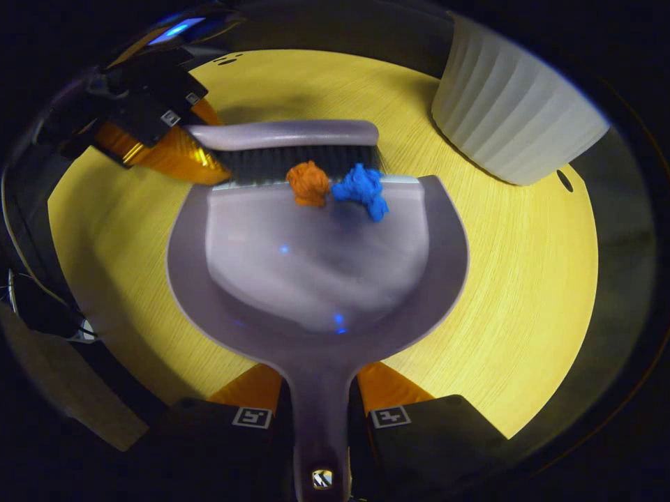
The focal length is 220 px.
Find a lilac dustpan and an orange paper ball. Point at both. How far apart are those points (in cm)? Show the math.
Lilac dustpan: pixel (317, 258), depth: about 17.4 cm
Orange paper ball: pixel (308, 183), depth: about 15.7 cm
Difference in the image plane: about 6.3 cm
Depth difference = 17.4 - 15.7 = 1.7 cm
Straight-line distance = sqrt(difference in the image plane^2 + depth difference^2) = sqrt(6.3^2 + 1.7^2) = 6.5 cm
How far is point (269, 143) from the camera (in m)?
0.141
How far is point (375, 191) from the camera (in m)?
0.160
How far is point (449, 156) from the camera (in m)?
0.197
